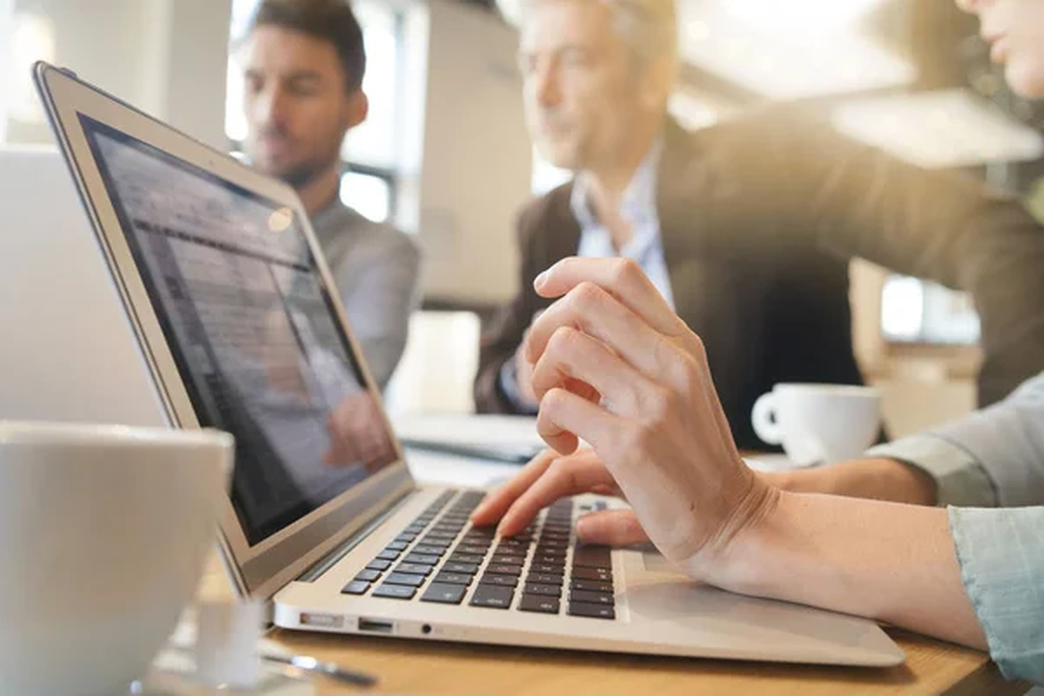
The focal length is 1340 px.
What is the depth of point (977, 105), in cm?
123.7
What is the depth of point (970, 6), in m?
1.214
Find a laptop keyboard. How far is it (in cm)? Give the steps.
Location: (491, 564)
Edge pixels: (376, 557), (609, 571)
Span in the image = sqrt((609 - 376)^2 + (571 - 557)^2) = 233 px
Real span: about 9.5 cm
Distance from the camera = focal length * real span / span in the image = 1340 * 9.5 / 233 = 54.6 cm
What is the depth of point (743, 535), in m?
0.534
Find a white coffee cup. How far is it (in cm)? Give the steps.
Location: (818, 421)
Edge pixels: (754, 420), (879, 421)
Span in the image = sqrt((879 - 754)^2 + (421 - 420)^2) = 125 px
Real span: about 8.8 cm
Distance from the camera = focal length * real span / span in the image = 1340 * 8.8 / 125 = 94.3 cm
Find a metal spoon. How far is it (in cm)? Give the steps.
Location: (322, 669)
Edge pixels: (261, 653), (376, 682)
Span in the image = sqrt((376 - 261)^2 + (682 - 653)^2) = 119 px
Real span: about 3.8 cm
Distance from the camera = focal length * real span / span in the image = 1340 * 3.8 / 119 = 42.8 cm
